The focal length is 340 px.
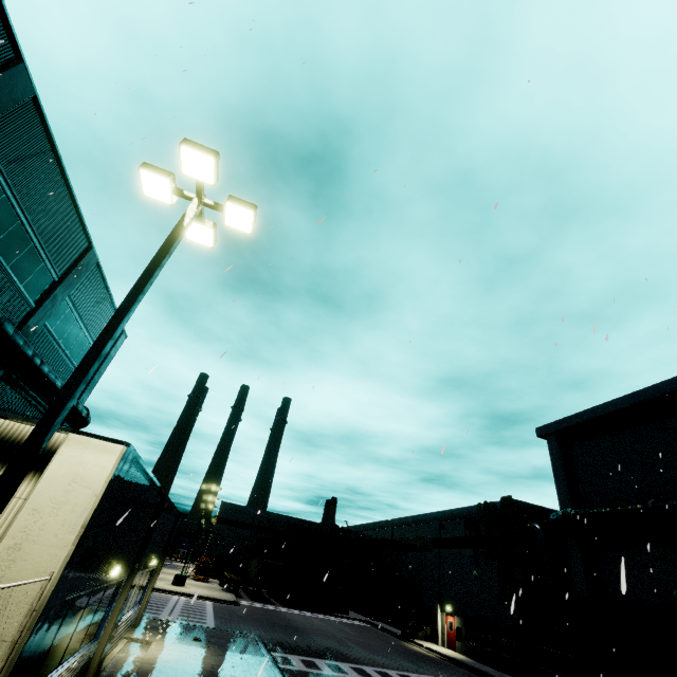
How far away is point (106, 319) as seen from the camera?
826 inches

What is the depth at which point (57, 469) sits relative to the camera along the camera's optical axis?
5.70 m

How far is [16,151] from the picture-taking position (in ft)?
37.6

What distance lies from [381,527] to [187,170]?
51.1m

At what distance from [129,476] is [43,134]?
12.9 meters

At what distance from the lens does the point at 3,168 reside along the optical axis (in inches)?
442

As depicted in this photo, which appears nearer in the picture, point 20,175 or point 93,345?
point 93,345

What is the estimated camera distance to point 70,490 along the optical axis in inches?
221

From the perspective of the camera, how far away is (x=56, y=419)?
4504 mm

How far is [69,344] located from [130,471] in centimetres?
1455

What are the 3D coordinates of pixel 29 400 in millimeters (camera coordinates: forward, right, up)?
(16266, -14868, -2974)

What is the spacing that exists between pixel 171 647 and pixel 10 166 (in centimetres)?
1954

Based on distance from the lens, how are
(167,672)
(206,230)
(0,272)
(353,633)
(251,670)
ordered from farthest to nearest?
1. (353,633)
2. (251,670)
3. (0,272)
4. (167,672)
5. (206,230)

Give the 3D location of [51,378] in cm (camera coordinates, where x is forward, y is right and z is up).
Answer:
(1536, -1303, -180)

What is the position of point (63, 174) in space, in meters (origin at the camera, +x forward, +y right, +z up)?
(13.62, -11.05, 6.62)

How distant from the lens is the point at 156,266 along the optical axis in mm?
6152

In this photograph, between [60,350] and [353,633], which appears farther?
[353,633]

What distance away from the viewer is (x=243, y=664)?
14.0m

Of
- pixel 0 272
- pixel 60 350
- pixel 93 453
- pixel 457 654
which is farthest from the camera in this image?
pixel 457 654

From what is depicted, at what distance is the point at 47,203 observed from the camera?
1348cm

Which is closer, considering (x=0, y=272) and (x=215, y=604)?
(x=0, y=272)

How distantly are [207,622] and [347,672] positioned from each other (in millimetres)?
10586

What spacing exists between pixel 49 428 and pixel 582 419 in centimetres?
2854
